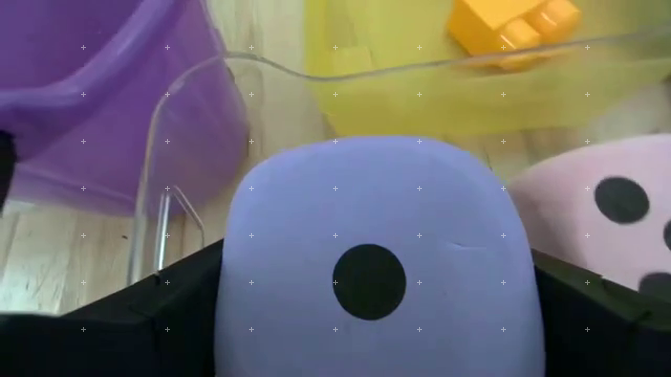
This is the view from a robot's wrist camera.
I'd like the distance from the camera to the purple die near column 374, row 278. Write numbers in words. three inches
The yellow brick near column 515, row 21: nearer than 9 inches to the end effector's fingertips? yes
